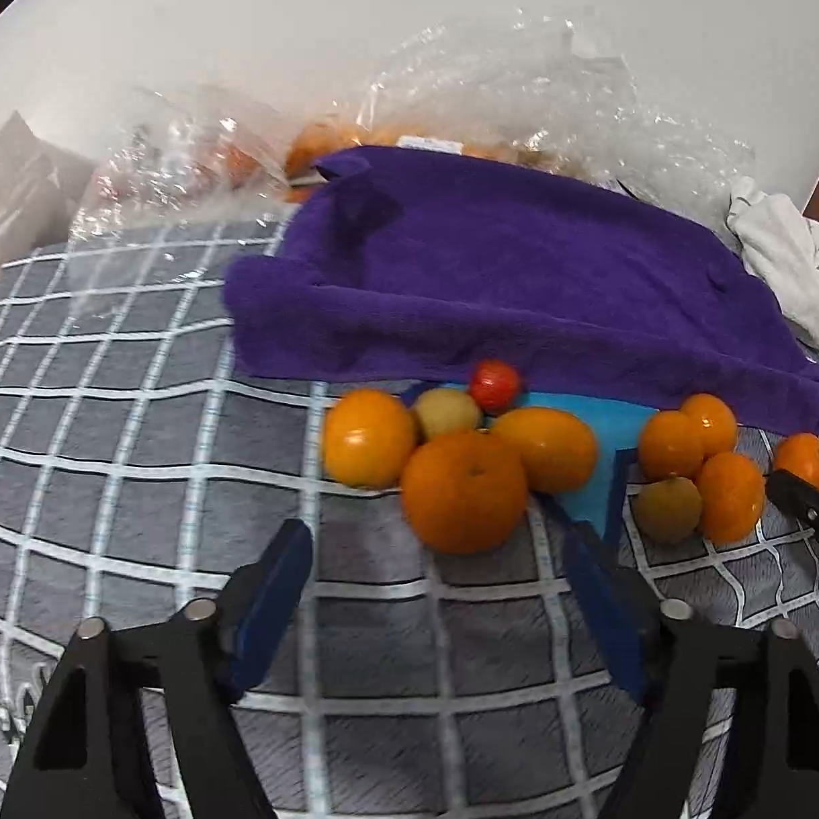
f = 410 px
0.07m wide hole, the large orange pass or not
[A] No [B] Yes
[B]
Work out how far the large orange is from the camera's viewpoint.
[A] 0.12m [B] 0.01m [C] 0.03m [D] 0.06m
[A]
